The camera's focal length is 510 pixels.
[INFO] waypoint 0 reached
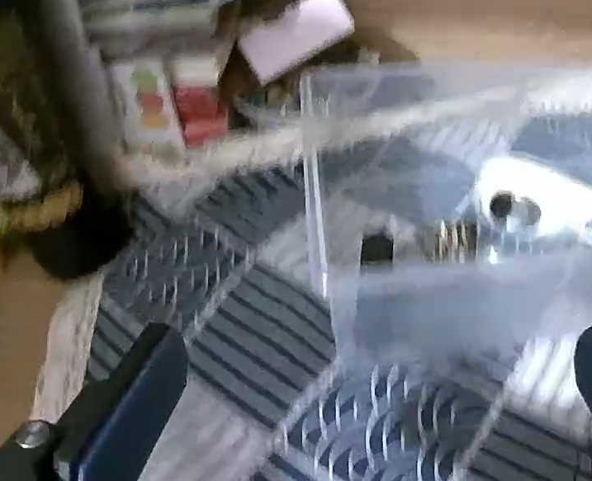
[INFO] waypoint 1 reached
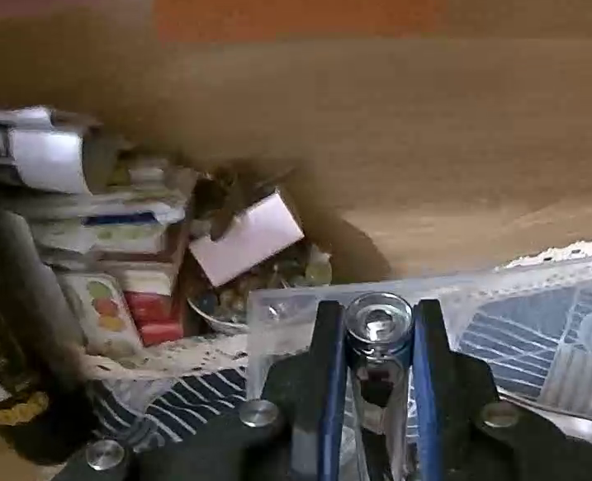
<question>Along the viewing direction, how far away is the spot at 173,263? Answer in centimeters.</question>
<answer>31.3</answer>
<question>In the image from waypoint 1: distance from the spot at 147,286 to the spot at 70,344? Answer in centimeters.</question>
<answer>7.1</answer>
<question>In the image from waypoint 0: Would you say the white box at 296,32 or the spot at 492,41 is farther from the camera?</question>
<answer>spot at 492,41</answer>
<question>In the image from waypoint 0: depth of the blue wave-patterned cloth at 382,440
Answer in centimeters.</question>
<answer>20.0</answer>
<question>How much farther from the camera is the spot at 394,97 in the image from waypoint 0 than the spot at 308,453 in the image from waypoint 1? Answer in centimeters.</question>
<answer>22.7</answer>
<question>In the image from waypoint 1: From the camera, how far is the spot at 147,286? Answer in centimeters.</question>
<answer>30.7</answer>
